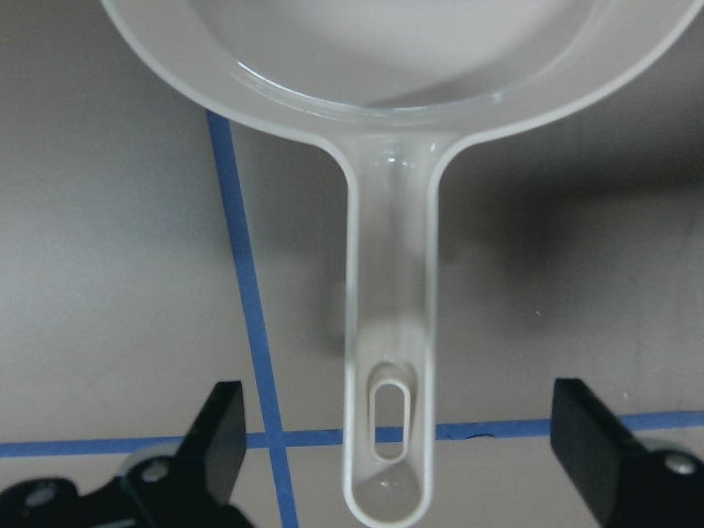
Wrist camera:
Getting the fingertips onto the handle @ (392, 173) requires moving 0.2 cm to the left, 6.4 cm up and 3.1 cm forward.
